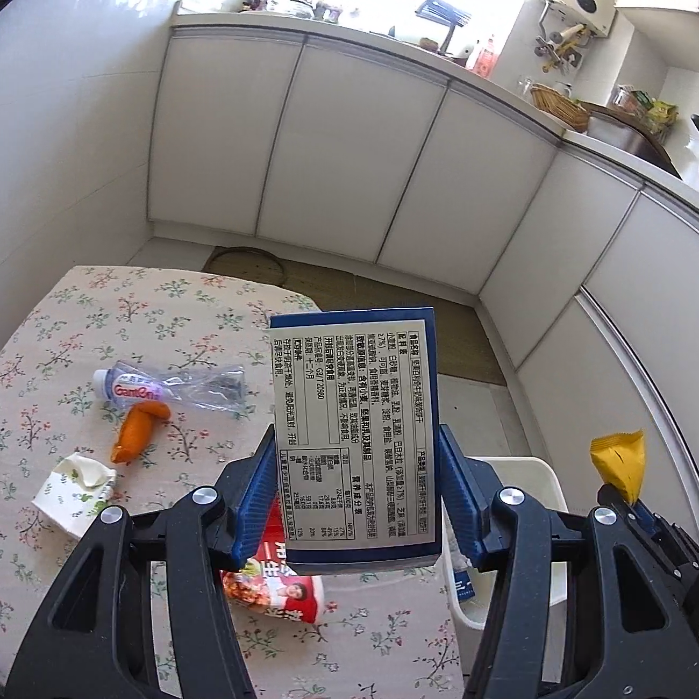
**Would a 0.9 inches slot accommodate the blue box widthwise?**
No.

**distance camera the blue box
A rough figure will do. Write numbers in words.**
Four inches.

